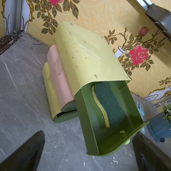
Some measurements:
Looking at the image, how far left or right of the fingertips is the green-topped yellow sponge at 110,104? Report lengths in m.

Right by 0.062 meters.

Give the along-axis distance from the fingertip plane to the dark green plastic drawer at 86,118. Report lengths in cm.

7.1 centimeters.

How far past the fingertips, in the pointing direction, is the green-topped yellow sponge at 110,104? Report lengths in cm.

14.5 centimeters.

